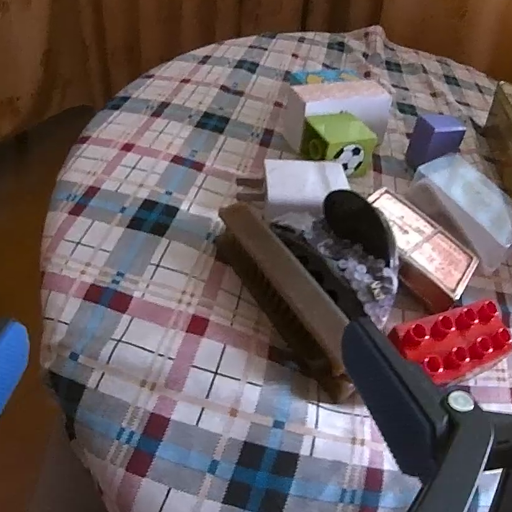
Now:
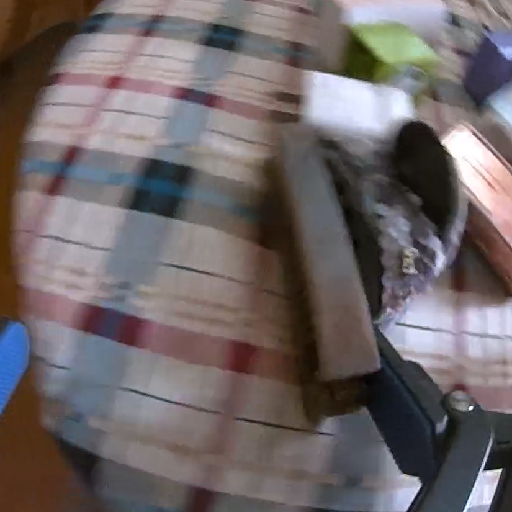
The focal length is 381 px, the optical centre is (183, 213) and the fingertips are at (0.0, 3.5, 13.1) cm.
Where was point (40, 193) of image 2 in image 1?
[64, 213]
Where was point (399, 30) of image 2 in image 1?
[344, 118]
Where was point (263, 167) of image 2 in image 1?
[230, 212]
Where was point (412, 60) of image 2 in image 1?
[353, 141]
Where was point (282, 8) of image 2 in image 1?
[262, 102]
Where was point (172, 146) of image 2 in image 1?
[165, 193]
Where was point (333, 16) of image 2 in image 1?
[298, 109]
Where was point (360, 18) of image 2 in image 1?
[313, 110]
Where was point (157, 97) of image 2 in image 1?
[158, 160]
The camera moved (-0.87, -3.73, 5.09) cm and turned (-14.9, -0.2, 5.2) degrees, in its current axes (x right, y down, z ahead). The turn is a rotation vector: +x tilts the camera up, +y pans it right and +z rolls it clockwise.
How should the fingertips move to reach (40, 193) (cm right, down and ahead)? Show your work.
Same point in image 1: (64, 213)
Lens distortion: small
With the camera's turn undone = (64, 213) rotated by (14.9, 0.2, -5.2) degrees = (58, 123)
Disparity in y = 123 - 193 = -70 px
Pixels from centre = 123 - 213 = -90 px
Depth = (focal length · move down - pixels from centre · move ahead) / disparity = (381 · (-3.73) - (-90) · 5.09) / (-70) = (-1421.13 - (-458.1)) / (-70) = -963.03 / (-70) = 13.8 cm
Right of the camera ≈ -5.4 cm
Down from the camera ≈ -0.8 cm
From the fingertips = (right, down, depth) - fingertips = (-5.4, -0.8, 13.8) - (0.0, 3.5, 13.1) = (-5.4, -4.3, 0.7) cm
Between the fingers? no
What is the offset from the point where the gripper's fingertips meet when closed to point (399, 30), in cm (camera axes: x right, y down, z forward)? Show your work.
Same point in image 1: (344, 118)
Lens distortion: too large to triangulate
Depth ≈ 15.0 cm
Right of the camera ≈ 10.7 cm
Down from the camera ≈ -9.1 cm
From the fingertips = (right, down, depth) - fingertips = (10.7, -9.1, 15.0) - (0.0, 3.5, 13.1) = (10.7, -12.6, 1.9) cm
Between the fingers? no
